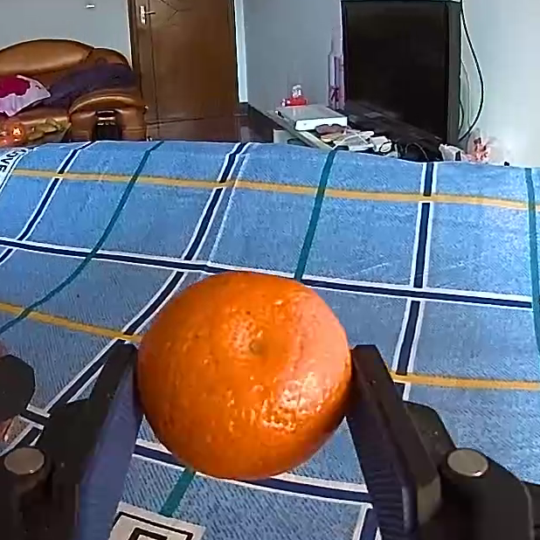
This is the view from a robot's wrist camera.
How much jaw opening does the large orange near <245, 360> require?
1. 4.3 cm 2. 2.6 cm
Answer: 1
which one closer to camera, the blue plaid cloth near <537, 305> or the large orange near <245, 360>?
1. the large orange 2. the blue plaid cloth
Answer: 1
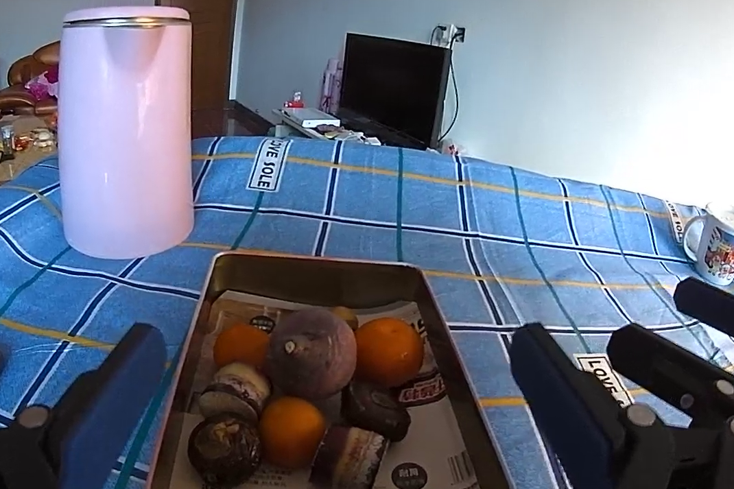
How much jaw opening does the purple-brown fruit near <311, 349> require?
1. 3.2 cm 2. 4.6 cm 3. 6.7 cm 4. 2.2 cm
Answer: 2
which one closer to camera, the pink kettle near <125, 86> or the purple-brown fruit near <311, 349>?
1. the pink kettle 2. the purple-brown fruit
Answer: 2
